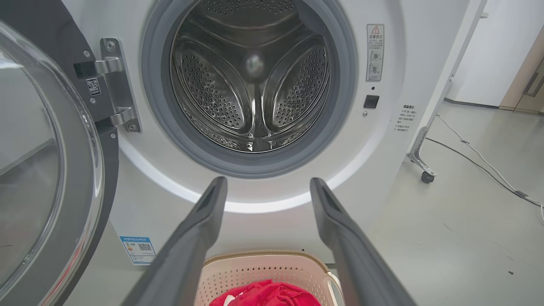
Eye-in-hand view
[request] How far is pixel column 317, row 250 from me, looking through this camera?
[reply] approx. 48.4 centimeters
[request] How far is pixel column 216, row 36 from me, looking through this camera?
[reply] approx. 30.8 centimeters
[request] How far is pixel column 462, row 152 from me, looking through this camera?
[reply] approx. 125.4 centimeters
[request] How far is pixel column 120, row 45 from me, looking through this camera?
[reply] approx. 25.8 centimeters
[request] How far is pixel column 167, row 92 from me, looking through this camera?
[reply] approx. 30.8 centimeters
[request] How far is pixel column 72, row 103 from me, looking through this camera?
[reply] approx. 15.0 centimeters
